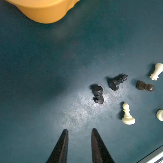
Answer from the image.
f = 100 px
1. Going 5 centimeters along the direction the fingers point: short of the brown pawn at (144, 86) still?
Options: Yes | No
Yes
2. Going 20 centimeters along the direction the fingers point: short of the black knight at (98, 94) still?
Options: Yes | No
No
3. Going 13 centimeters along the direction the fingers point: short of the black bishop at (116, 82) still?
Options: Yes | No
No
4. Going 5.5 centimeters along the direction the fingers point: short of the cream rook at (158, 71) still?
Options: Yes | No
Yes
5. Relative to the claw's center line in the wrist camera, how far up or down is the cream rook at (158, 71)?
Options: 2.8 centimeters up | 2.8 centimeters down
2.8 centimeters up
6. You're trying to reach the black bishop at (116, 82). Move left or right?
Options: right | left
right
7. In image terms, is the black knight at (98, 94) left of the end effector?
Options: Yes | No
No
8. What left/right and up/down correction puts the brown pawn at (144, 86) dead ahead of the jaws?
Options: 11.4 centimeters to the left, 0.7 centimeters up | 11.4 centimeters to the right, 0.7 centimeters up
11.4 centimeters to the right, 0.7 centimeters up
